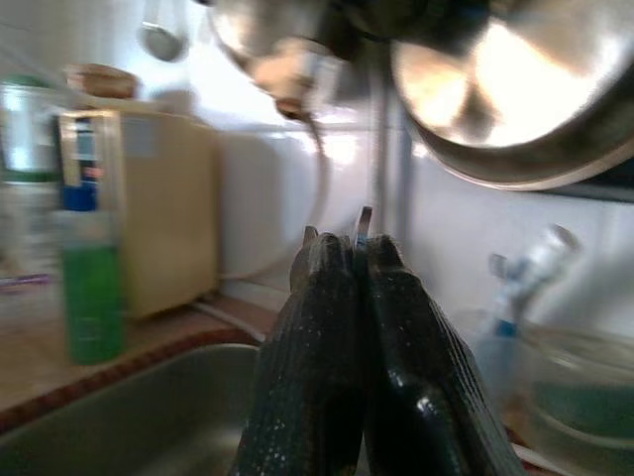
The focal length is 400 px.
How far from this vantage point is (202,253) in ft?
2.039

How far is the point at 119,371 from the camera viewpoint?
45.5 centimetres

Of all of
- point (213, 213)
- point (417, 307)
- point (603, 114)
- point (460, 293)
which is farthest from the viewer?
point (213, 213)

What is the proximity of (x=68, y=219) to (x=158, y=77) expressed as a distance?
397mm

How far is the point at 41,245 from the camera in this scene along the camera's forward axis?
701 millimetres

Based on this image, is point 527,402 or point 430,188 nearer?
point 527,402

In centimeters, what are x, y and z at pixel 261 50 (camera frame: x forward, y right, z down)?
(43.3, -6.4, -20.3)

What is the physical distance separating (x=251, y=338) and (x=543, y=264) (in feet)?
1.223

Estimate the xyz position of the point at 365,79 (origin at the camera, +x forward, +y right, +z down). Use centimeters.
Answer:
(48.9, 5.6, -19.2)

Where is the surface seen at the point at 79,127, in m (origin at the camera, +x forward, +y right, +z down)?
(0.540, -0.328, -0.148)

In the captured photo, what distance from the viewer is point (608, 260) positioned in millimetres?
378

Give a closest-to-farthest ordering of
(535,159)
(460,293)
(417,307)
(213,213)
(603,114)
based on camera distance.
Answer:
1. (417,307)
2. (603,114)
3. (535,159)
4. (460,293)
5. (213,213)

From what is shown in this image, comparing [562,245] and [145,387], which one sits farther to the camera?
[145,387]

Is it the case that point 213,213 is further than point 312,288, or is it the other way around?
point 213,213

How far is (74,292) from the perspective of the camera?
1.441ft

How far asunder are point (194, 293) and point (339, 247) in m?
0.569

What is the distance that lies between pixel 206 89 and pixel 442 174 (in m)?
0.425

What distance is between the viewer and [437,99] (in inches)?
15.25

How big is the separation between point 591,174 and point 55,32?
3.535 ft

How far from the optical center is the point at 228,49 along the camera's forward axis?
452 mm

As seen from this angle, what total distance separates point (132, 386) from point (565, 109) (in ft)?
1.685

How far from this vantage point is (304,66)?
30.3 centimetres

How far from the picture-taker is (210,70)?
652 mm
